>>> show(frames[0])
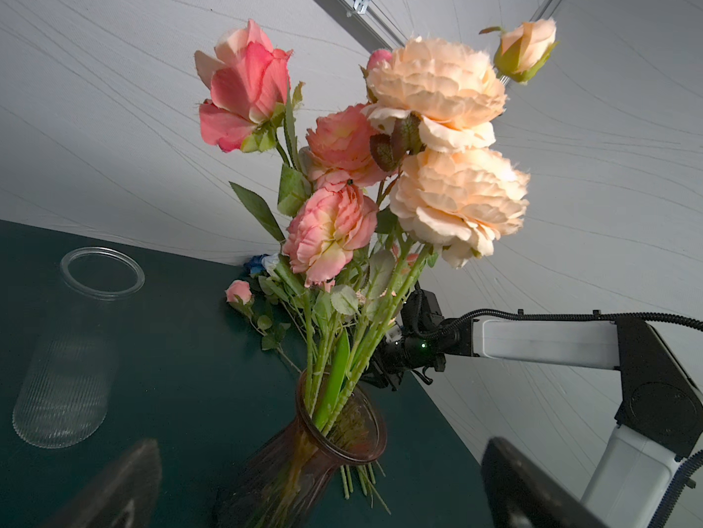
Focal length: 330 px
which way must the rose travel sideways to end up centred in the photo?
left
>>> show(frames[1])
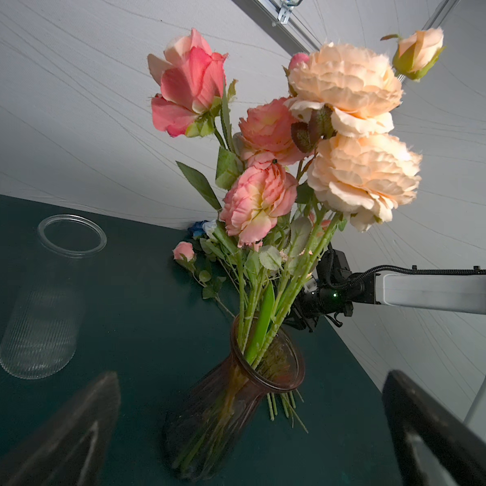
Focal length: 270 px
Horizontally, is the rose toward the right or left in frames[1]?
right
